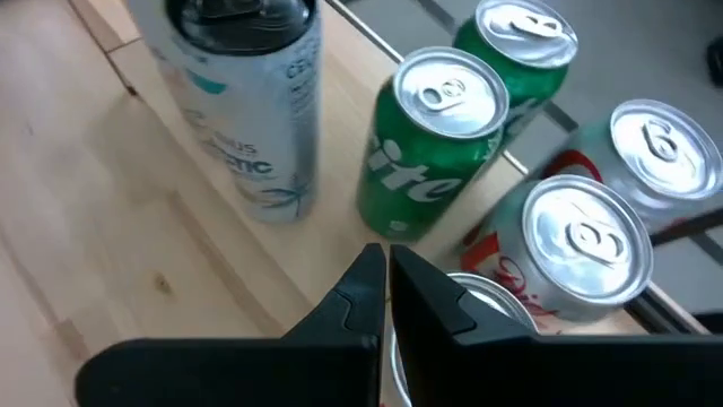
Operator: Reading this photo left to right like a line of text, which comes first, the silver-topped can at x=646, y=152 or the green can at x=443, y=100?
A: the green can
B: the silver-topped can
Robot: A
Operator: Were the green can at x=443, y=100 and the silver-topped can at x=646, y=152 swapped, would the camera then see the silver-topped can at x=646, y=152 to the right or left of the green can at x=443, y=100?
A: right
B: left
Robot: B
